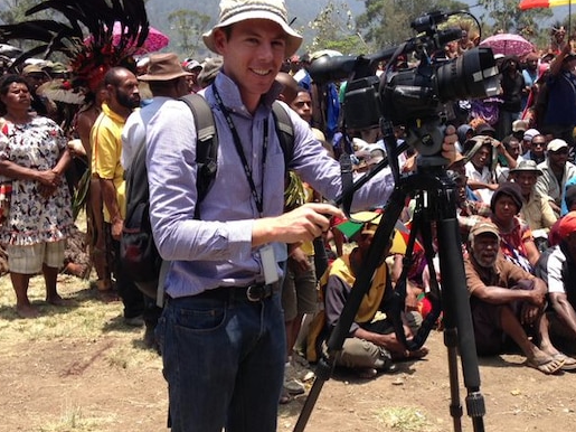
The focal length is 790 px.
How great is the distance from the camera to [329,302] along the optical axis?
15.8 feet

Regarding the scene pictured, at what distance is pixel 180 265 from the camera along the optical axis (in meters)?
2.15

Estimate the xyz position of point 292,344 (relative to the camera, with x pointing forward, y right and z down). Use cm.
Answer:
(454, 3, 73)

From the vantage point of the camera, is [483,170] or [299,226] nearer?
[299,226]

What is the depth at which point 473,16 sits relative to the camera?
199cm

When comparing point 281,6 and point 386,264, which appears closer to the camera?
point 281,6

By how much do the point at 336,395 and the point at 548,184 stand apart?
12.1ft

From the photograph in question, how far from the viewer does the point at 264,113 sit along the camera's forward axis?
7.30ft

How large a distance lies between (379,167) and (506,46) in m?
11.1

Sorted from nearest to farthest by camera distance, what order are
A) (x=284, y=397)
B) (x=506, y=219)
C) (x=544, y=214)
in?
(x=284, y=397), (x=506, y=219), (x=544, y=214)

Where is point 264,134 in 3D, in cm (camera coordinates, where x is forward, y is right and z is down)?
(222, -7, -23)

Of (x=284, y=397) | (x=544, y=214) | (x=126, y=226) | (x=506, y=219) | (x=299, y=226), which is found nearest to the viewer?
(x=299, y=226)

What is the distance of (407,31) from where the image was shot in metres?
55.0

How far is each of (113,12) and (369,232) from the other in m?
2.98

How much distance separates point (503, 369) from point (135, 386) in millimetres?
2266

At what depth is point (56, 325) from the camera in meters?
5.85

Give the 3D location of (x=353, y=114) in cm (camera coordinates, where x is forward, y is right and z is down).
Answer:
(212, 18, -27)

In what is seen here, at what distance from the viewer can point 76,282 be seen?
7078mm

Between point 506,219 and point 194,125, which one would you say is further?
point 506,219

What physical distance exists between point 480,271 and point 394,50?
336 cm

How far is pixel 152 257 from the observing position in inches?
89.4

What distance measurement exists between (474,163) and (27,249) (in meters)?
4.36

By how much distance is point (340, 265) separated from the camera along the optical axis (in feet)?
16.2
